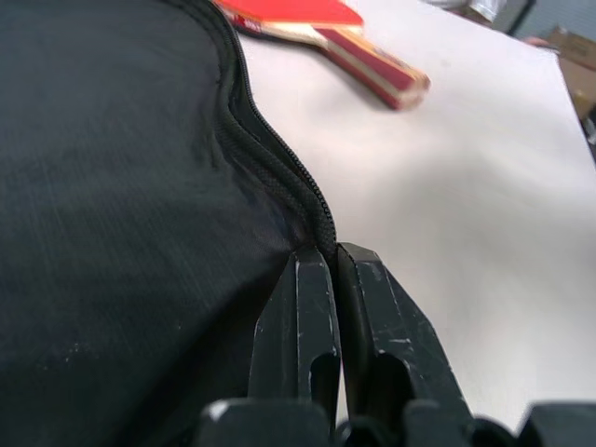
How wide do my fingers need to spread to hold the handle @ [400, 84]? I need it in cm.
2.8 centimeters
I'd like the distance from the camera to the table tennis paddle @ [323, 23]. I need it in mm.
306 millimeters
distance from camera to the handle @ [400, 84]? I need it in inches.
10.1 inches
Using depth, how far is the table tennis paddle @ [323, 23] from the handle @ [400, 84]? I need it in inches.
3.9 inches
